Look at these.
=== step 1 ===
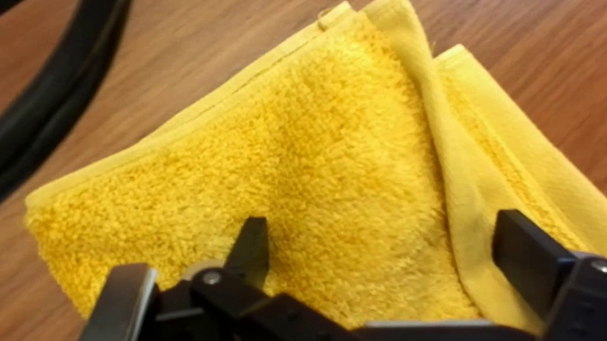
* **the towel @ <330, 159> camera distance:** 16.7cm
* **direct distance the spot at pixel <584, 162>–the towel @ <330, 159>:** 11.0cm
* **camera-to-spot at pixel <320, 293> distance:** 15.7cm
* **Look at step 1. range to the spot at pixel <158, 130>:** 17.7cm
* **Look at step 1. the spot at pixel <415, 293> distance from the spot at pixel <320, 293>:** 3.6cm
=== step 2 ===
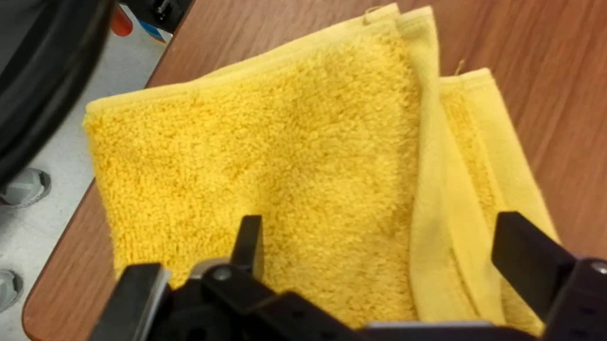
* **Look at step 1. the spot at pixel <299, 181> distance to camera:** 16.6cm
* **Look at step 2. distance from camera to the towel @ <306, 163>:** 18.2cm
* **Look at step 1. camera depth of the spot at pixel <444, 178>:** 16.6cm
